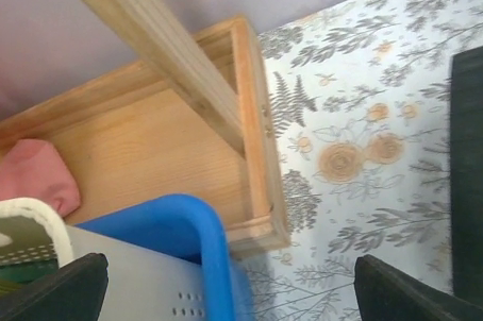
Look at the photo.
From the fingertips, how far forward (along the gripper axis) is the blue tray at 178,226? ~10.0cm
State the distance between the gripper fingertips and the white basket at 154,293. ~10.5cm
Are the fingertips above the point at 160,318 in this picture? yes
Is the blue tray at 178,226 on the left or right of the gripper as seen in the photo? left
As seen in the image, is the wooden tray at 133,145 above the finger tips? yes
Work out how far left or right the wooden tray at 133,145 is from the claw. left by 12.1cm
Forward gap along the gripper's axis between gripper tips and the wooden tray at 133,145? ~29.7cm
